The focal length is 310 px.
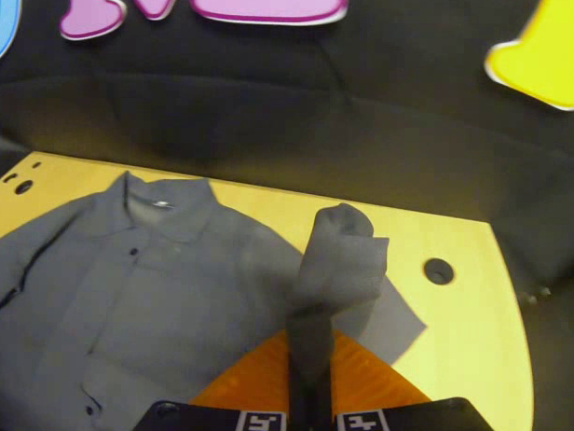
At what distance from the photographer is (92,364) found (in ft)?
0.809

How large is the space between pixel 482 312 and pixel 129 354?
1.523 feet

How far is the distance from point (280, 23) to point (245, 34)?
4.2 centimetres

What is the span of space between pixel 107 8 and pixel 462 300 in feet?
2.094

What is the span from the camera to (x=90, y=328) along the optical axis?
0.287 metres

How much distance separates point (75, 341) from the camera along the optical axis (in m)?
0.265

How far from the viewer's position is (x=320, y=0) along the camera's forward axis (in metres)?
0.210

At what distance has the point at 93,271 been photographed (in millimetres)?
363

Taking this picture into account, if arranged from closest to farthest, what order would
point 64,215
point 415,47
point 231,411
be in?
point 231,411, point 415,47, point 64,215

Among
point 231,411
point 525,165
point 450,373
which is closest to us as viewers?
point 231,411

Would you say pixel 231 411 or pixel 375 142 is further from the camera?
pixel 375 142

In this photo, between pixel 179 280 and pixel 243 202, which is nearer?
pixel 179 280

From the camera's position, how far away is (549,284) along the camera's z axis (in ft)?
1.446

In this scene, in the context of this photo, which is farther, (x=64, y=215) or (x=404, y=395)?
(x=64, y=215)

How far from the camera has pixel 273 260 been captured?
1.289 ft

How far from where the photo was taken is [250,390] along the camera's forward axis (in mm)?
89

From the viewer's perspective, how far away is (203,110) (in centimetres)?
36.6

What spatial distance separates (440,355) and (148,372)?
34.0cm

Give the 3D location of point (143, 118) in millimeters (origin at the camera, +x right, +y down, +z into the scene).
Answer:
(-218, -162, 389)

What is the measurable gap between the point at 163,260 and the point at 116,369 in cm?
19.1

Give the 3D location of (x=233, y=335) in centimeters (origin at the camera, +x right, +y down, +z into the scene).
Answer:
(-6.2, 15.5, 31.2)

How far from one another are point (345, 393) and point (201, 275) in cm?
32.4

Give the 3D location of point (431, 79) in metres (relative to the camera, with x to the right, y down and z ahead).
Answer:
(0.159, -0.169, 0.270)
